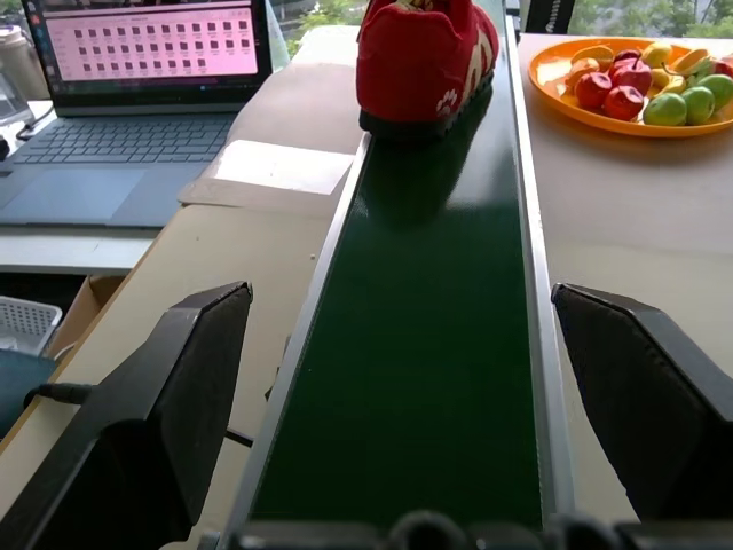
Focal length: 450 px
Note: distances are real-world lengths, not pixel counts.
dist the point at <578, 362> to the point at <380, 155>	0.186 m
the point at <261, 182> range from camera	0.332 m
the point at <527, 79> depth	0.444 m
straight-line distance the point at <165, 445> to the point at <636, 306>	0.079 m
